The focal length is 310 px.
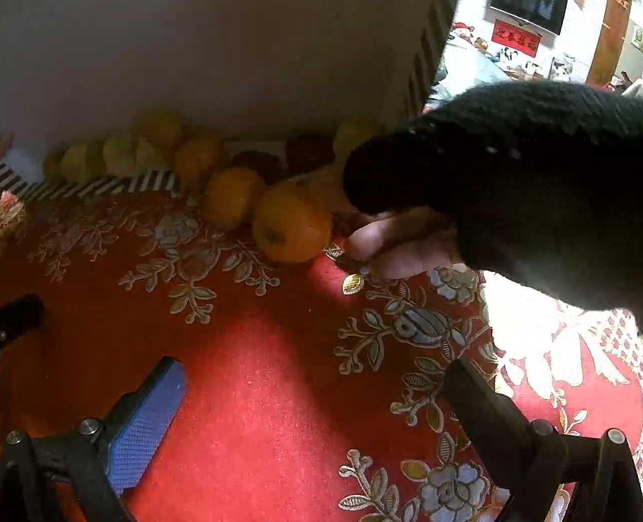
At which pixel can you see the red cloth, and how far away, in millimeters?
(240, 376), 110 millimeters

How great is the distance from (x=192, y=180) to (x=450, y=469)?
7.46 inches

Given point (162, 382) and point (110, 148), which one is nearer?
point (162, 382)

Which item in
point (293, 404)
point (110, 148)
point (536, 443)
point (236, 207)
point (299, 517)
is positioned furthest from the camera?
point (110, 148)

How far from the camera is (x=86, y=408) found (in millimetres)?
94

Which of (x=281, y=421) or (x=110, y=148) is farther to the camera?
(x=110, y=148)

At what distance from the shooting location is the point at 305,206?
0.398 ft

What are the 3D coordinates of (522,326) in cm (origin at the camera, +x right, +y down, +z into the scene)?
(9.7, 3.1, 12.3)

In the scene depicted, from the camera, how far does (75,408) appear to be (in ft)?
0.305

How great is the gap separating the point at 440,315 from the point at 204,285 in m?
0.108

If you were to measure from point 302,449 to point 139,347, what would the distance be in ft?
0.266

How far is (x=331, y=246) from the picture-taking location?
15.1 cm

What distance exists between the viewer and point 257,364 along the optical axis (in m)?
0.114

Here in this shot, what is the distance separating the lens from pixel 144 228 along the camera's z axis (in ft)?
0.519

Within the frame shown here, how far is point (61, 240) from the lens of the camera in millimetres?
153

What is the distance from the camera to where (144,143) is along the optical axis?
17.0 centimetres

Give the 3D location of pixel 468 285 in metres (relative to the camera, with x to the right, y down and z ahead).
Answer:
(0.071, 0.011, 0.138)

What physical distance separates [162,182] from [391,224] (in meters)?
0.151
